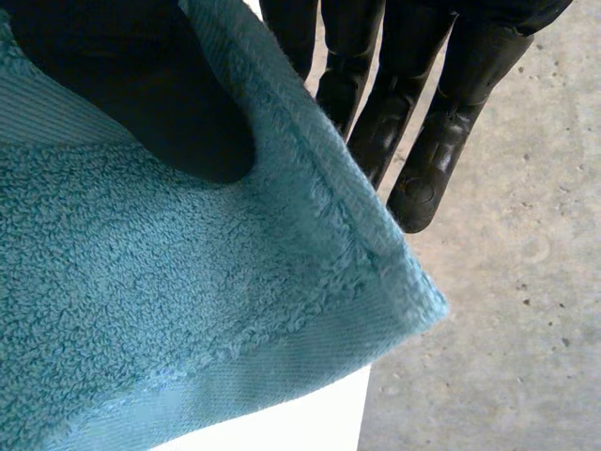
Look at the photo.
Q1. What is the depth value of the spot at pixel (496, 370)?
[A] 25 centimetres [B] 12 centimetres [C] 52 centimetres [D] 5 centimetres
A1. [C] 52 centimetres

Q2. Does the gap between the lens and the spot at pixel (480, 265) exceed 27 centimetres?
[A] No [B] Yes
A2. [B] Yes

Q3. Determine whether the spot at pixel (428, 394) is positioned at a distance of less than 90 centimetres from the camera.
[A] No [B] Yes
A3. [B] Yes

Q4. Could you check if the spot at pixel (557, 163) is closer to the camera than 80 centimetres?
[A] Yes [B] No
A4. [A] Yes

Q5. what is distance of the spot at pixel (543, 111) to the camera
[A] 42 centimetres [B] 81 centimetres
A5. [A] 42 centimetres

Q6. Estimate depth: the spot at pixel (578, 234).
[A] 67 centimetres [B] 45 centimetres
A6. [B] 45 centimetres

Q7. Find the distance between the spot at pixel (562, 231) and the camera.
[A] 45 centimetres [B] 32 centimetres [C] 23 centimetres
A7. [A] 45 centimetres

